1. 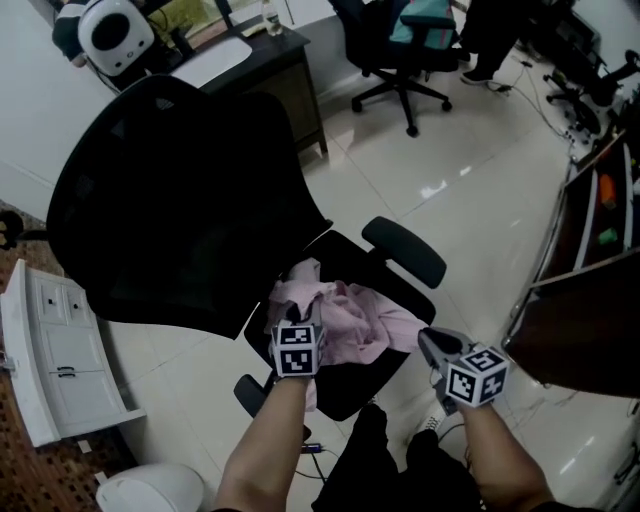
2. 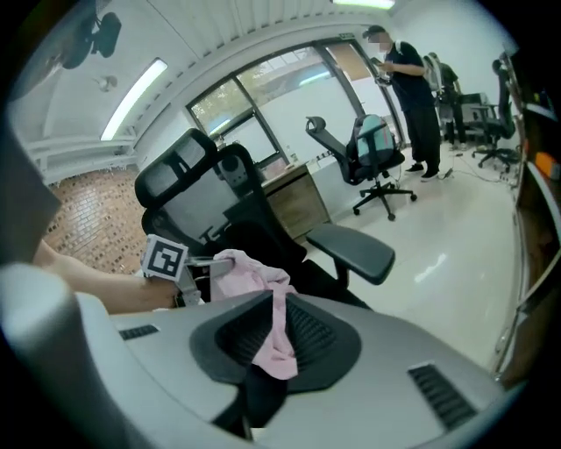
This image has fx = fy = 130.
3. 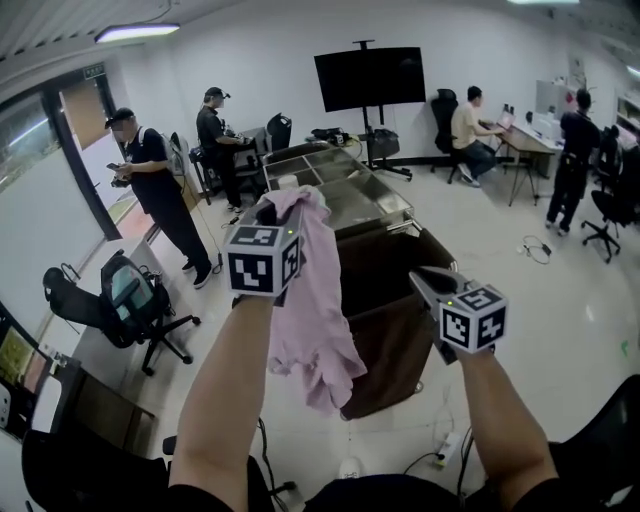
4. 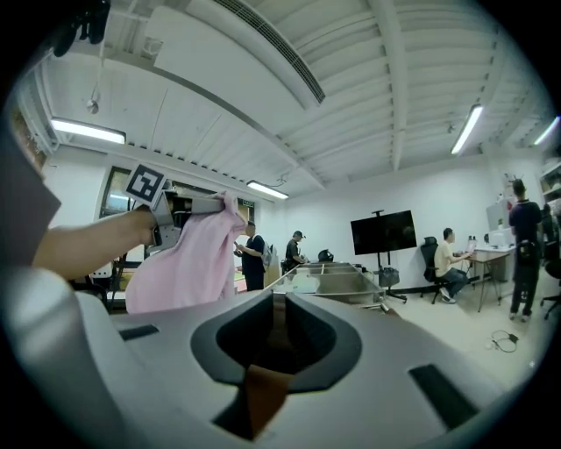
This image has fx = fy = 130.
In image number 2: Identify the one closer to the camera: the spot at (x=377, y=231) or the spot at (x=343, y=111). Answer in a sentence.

That's the spot at (x=377, y=231).

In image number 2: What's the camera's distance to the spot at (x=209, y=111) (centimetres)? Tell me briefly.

171 centimeters from the camera.

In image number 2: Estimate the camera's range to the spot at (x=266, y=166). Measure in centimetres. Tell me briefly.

Roughly 207 centimeters from the viewpoint.

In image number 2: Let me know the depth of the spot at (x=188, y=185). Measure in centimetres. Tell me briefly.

43 centimeters.

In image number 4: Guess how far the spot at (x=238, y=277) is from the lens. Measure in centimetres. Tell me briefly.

Close to 313 centimeters.

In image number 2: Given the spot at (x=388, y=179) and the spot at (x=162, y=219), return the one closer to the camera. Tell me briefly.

Closer: the spot at (x=162, y=219)

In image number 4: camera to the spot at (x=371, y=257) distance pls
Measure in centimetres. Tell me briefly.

Approximately 260 centimeters.

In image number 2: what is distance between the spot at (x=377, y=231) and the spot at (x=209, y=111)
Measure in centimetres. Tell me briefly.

Somewhere around 292 centimeters.

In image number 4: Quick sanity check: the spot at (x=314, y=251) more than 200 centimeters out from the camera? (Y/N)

Y

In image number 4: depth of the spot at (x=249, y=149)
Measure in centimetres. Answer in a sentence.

It's 209 centimeters away.

